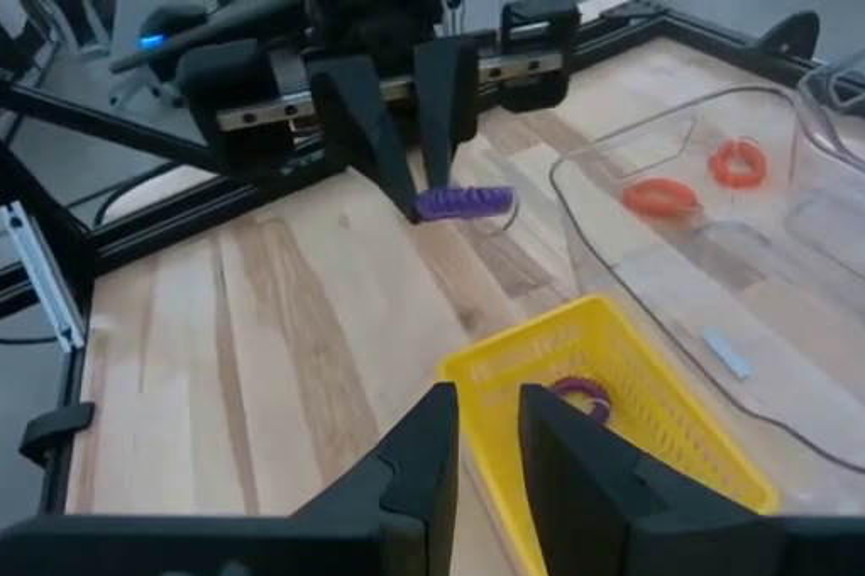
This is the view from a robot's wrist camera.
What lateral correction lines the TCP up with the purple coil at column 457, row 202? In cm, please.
Left 0.3 centimetres
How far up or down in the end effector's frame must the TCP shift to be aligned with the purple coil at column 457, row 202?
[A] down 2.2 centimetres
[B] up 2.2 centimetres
B
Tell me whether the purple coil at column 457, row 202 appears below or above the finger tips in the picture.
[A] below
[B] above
B
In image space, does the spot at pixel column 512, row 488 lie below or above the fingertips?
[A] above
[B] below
B
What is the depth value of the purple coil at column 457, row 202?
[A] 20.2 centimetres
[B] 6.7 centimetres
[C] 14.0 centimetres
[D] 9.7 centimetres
A
